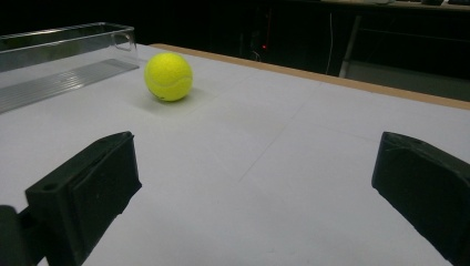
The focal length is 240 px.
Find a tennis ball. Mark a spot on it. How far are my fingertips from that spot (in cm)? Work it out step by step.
Where the fingertips would meet: at (253, 151), depth ≈ 11.2 cm
Tennis ball: at (166, 71), depth ≈ 31.1 cm
Ahead = object depth - fingertip depth = 31.1 - 11.2 = 19.9 cm
Right of the fingertips ≈ -9.6 cm
Down from the fingertips ≈ -8.9 cm
Total distance = √(ahead² + right² + down²) = √(19.9² + (-9.6)² + (-8.9)²) = 23.8 cm
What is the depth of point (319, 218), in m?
0.185
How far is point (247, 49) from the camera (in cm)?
157.2
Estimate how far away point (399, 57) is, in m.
1.327
